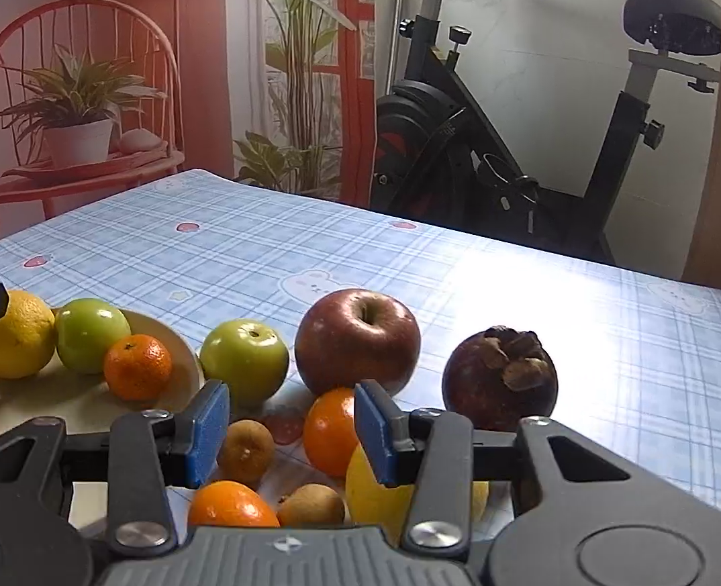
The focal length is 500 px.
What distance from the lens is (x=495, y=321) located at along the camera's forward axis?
1.119 feet

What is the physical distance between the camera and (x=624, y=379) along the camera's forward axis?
0.918 ft

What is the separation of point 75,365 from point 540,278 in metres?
0.349

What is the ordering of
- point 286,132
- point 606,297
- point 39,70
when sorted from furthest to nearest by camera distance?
point 286,132 → point 39,70 → point 606,297

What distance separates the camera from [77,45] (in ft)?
2.403

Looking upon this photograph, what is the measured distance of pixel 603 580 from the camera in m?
0.050

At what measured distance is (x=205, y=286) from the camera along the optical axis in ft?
1.234

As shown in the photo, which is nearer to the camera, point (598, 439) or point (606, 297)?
point (598, 439)

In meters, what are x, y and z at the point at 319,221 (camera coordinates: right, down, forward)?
(-0.041, -0.073, 0.510)

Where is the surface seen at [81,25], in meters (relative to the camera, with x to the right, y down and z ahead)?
(-0.492, -0.491, 0.720)

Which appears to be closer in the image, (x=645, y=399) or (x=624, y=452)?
(x=624, y=452)

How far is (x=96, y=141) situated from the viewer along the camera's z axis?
83.7cm

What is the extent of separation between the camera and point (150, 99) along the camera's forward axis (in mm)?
870

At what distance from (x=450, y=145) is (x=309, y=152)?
0.341m

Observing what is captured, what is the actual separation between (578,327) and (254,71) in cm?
89.2

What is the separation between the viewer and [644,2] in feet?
1.938

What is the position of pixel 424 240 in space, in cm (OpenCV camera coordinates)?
(6.1, -4.9, 47.5)

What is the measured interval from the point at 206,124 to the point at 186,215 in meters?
0.550

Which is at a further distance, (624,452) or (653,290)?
(653,290)

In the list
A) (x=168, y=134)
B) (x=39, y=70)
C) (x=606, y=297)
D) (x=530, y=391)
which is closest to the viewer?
(x=530, y=391)

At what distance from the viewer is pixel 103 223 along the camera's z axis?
48.8 centimetres

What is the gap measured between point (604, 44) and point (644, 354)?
1057 mm

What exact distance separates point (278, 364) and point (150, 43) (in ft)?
2.761
